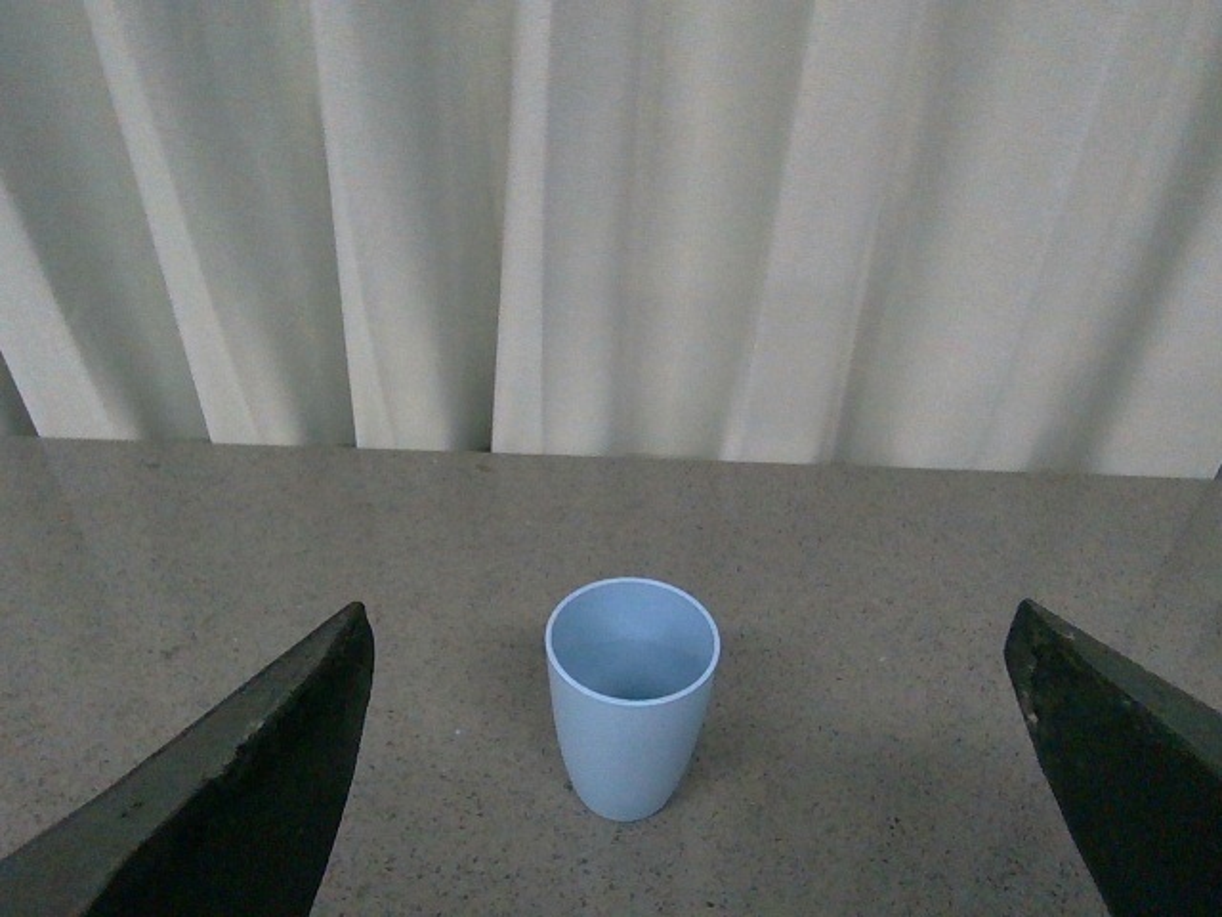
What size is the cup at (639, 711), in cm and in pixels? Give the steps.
Real size ≈ 11.3 cm
Endpoints: (624, 577), (652, 812)
Size in pixels = √((652 − 624)² + (812 − 577)²) = 237 px
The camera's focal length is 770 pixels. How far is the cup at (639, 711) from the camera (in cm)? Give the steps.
Depth = focal length × real size / size in pixels = 770 × 11.3 / 237 = 36.7 cm
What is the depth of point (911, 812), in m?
0.38
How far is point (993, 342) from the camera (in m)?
0.60
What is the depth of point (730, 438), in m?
0.67
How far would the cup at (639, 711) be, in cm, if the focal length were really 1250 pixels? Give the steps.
Depth = focal length × real size / size in pixels = 1250 × 11.3 / 237 = 59.6 cm
